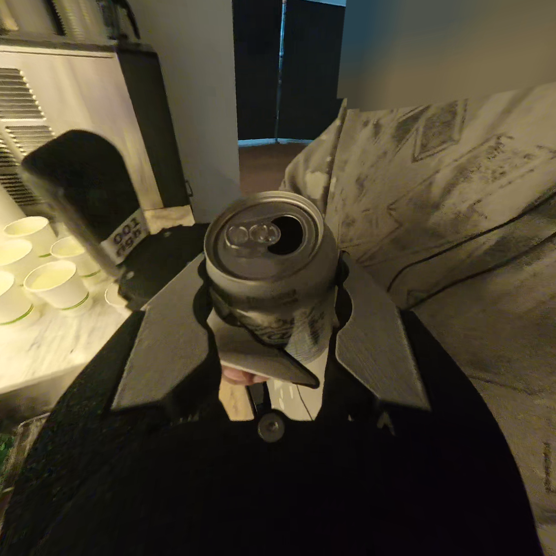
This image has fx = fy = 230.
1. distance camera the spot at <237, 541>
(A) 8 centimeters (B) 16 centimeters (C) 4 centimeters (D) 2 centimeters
(C)
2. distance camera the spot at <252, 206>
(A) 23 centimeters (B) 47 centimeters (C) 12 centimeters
(C)
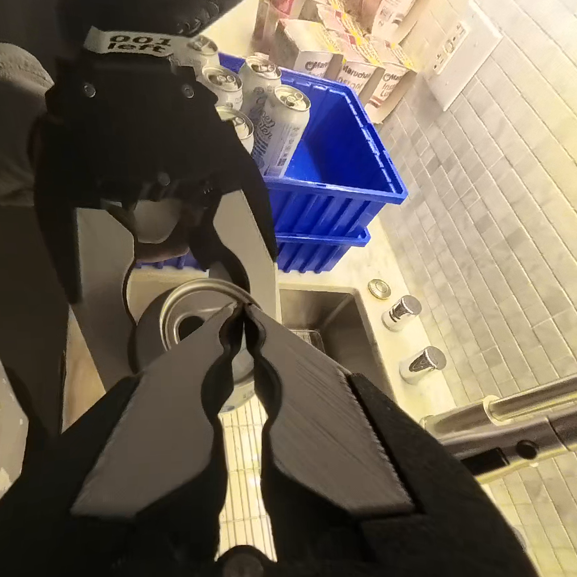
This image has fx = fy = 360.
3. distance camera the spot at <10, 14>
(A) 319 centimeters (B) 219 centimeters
(B)
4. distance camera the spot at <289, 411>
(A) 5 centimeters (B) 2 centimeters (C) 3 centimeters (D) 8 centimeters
(D)
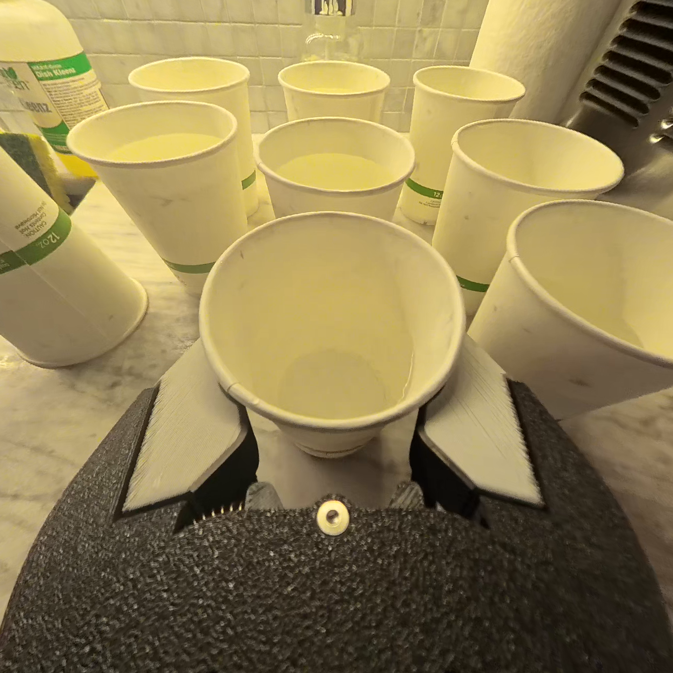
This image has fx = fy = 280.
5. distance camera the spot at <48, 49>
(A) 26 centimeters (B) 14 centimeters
(A)
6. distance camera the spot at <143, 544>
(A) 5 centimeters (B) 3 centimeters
(A)
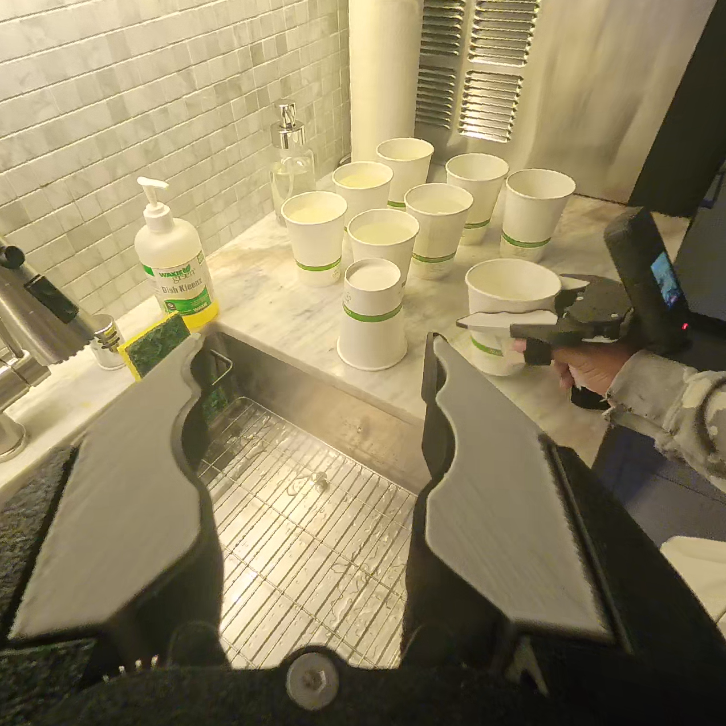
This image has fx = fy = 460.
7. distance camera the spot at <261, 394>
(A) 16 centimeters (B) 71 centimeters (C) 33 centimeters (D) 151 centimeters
(B)
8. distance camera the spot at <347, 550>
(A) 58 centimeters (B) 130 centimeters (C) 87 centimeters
(A)
